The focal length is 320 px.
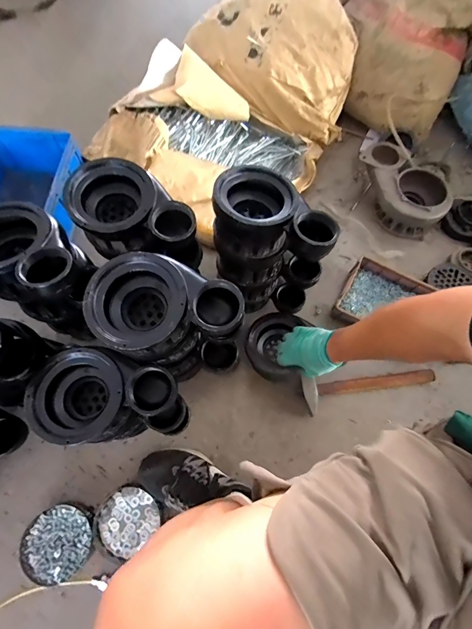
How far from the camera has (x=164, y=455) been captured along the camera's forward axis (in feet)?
2.206

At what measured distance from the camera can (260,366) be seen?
0.688 metres

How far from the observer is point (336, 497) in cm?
29.8

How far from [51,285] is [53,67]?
1.513 m

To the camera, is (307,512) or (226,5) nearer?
(307,512)

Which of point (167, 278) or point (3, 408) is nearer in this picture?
point (167, 278)

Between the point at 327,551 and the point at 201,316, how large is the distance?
1.023 ft

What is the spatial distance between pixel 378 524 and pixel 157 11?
1.946 m

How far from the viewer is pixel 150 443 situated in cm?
72.8

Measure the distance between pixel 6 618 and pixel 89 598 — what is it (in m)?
0.141

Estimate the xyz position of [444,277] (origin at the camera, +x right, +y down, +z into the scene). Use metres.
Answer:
(0.551, -0.097, 0.837)

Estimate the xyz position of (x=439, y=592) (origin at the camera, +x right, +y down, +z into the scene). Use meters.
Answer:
(0.168, 0.229, 0.261)

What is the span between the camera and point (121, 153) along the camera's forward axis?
0.863 m

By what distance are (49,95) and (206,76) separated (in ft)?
3.184

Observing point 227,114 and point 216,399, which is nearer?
point 216,399

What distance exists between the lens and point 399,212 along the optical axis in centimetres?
85.1

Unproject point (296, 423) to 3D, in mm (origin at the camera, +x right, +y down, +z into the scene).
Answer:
(141, 254, 741)

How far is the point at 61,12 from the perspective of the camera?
1.324 metres

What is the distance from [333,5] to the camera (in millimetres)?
841

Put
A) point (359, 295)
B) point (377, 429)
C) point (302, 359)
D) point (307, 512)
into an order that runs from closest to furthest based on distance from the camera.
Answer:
point (307, 512) → point (302, 359) → point (377, 429) → point (359, 295)

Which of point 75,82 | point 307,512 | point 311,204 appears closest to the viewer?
point 307,512

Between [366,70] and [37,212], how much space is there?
97.6 centimetres

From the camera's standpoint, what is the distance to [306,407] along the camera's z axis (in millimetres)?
747
